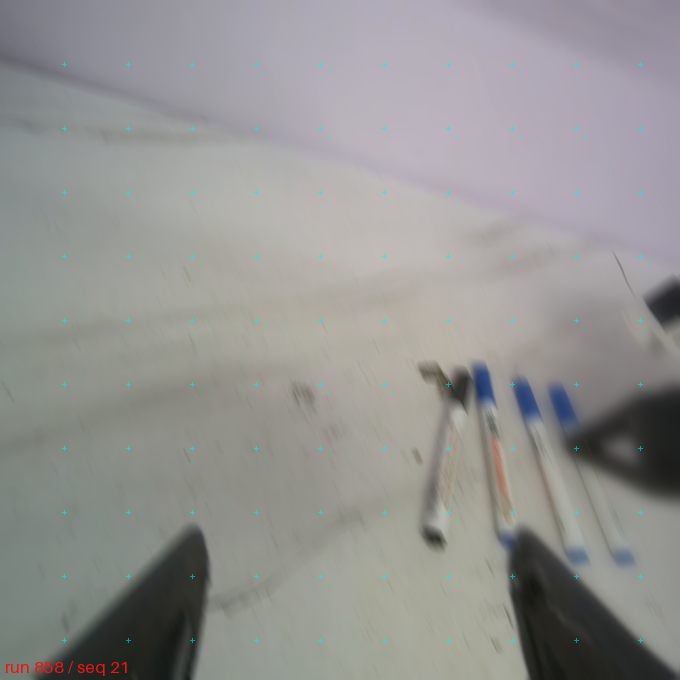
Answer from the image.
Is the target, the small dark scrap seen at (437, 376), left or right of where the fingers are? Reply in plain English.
Looks like right.
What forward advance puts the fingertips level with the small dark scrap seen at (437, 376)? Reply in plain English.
That'd be 22.9 centimetres.
